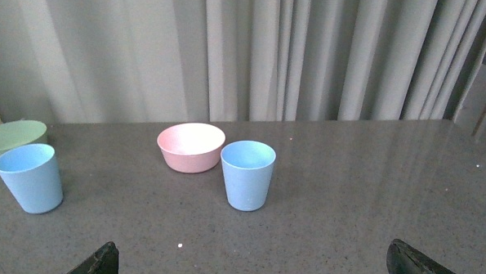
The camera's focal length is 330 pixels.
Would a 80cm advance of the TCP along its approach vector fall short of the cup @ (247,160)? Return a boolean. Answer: False
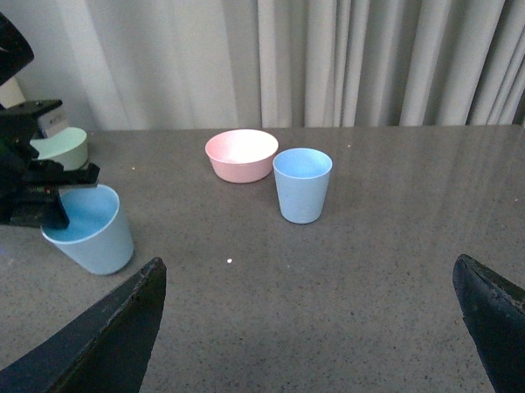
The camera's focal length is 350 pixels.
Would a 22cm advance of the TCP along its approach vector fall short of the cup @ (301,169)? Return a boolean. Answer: True
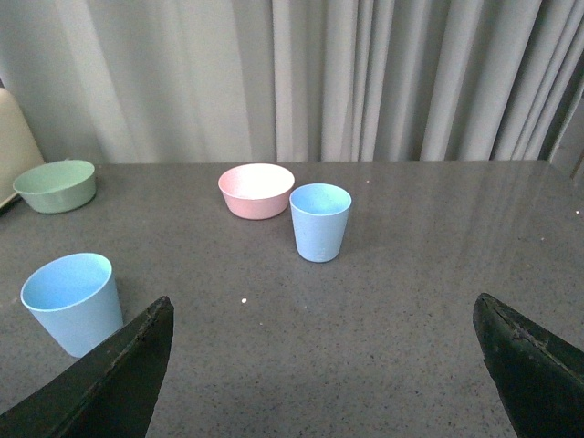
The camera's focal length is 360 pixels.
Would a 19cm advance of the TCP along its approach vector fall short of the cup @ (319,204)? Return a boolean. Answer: True
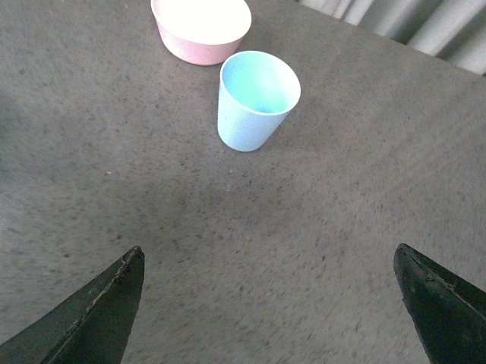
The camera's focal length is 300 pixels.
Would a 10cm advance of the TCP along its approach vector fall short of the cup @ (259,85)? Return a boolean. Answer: True
